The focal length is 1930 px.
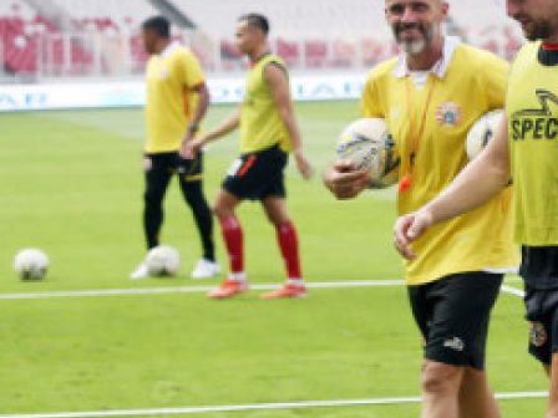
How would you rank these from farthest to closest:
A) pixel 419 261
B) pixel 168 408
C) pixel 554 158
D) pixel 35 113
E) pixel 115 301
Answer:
1. pixel 35 113
2. pixel 115 301
3. pixel 168 408
4. pixel 419 261
5. pixel 554 158

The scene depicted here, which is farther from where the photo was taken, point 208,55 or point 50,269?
point 208,55

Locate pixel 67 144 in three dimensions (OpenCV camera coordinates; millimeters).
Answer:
(-3872, -1176, 35470)

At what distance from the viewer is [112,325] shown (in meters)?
14.3

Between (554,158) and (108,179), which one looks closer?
(554,158)

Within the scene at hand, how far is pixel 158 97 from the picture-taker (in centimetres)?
1705

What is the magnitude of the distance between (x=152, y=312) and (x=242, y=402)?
4033 mm

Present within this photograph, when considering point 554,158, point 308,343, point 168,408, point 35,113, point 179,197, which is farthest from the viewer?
point 35,113

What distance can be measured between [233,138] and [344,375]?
83.1ft

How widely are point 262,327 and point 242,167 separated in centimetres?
221

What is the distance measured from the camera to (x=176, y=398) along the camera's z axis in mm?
11144

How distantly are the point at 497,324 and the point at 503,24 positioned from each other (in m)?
47.6

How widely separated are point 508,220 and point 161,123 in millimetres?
9353

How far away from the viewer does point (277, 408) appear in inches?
424

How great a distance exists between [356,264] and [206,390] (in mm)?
6402

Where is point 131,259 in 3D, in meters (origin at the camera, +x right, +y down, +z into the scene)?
(-1.43, 0.49, 18.65)

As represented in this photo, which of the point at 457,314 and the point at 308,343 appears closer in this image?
the point at 457,314

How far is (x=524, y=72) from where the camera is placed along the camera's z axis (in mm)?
6654

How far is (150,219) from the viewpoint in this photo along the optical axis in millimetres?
17322

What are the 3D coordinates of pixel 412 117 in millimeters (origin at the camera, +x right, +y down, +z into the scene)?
(562, -384, 8081)

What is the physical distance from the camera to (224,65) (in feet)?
173

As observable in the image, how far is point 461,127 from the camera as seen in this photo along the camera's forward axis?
8014mm

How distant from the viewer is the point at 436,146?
26.3ft
